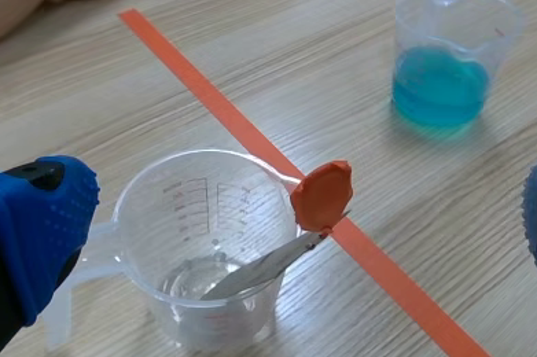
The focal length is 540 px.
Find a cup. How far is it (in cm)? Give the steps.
Pixel: (453, 48)
Edges: (395, 30), (494, 79)
Size in the image = sqrt((494 - 395)^2 + (79 - 30)^2) = 110 px
Physical size: about 8.4 cm
Distance from the camera = focal length * physical size / size in the image = 540 * 8.4 / 110 = 41.2 cm
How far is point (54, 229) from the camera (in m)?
0.097
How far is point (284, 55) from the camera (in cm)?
50.0
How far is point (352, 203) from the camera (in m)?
0.387
